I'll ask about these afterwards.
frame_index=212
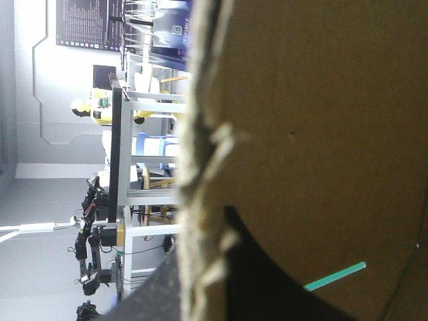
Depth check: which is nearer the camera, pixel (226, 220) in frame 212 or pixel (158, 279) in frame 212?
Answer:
It looks like pixel (158, 279) in frame 212 is nearer.
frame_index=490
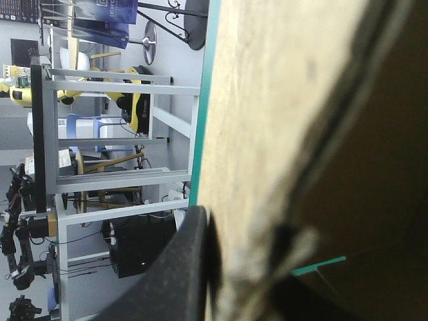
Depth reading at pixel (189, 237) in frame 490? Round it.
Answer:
Estimated at 9 centimeters.
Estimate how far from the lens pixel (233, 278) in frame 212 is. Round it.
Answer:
Looks like 7 centimeters.
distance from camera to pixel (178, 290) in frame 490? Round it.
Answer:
Roughly 7 centimeters.
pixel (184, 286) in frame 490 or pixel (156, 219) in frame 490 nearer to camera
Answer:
Pixel (184, 286) in frame 490 sits closer.
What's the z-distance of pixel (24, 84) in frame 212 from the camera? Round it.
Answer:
Looks like 477 centimeters.
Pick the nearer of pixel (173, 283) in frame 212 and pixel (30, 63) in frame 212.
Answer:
That would be pixel (173, 283) in frame 212.
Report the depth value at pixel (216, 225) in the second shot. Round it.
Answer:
About 10 centimeters.
